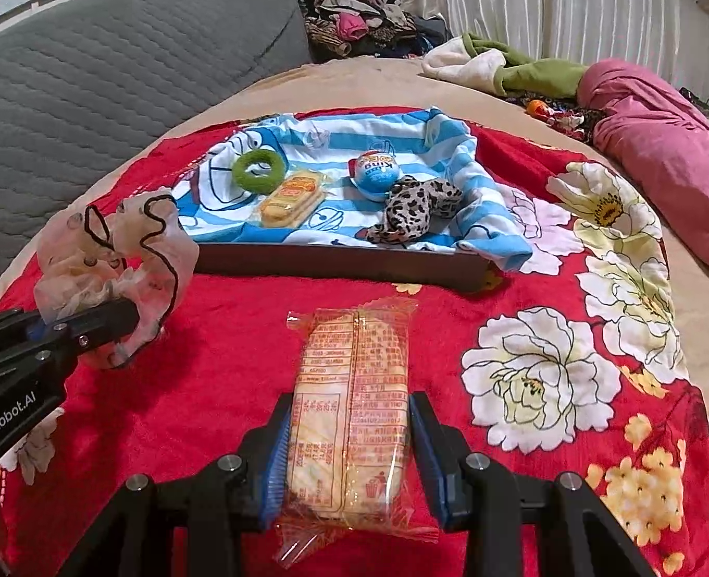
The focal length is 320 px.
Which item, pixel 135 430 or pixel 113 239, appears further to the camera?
pixel 135 430

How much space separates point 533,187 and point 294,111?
51.4 centimetres

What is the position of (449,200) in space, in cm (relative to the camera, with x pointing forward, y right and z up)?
(25.0, 7.8, 7.4)

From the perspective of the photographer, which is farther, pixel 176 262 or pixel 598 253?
pixel 598 253

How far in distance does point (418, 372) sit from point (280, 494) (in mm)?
126

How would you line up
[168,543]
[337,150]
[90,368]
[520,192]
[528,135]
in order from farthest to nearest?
[528,135] > [337,150] > [520,192] > [90,368] > [168,543]

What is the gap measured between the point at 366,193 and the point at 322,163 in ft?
0.431

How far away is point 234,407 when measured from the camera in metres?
0.169

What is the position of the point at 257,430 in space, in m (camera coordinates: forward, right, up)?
(0.087, -0.030, -0.043)

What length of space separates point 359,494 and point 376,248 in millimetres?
173

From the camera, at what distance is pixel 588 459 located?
0.393 ft

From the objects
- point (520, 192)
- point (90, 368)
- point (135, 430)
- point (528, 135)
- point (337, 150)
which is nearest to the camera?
point (135, 430)

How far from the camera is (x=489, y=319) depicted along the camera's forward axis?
0.683 feet

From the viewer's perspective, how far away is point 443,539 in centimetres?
11.3

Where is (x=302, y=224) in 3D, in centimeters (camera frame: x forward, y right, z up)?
(30.9, -5.0, 6.3)

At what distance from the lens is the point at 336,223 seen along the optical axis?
304 mm

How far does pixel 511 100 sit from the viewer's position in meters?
0.715

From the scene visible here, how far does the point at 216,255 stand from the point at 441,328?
191 mm

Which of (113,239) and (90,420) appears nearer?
(113,239)

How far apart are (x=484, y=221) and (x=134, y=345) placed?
9.52 inches

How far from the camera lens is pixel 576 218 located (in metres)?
0.281

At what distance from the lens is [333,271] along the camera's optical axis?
0.810 feet

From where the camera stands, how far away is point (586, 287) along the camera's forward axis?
0.699 ft
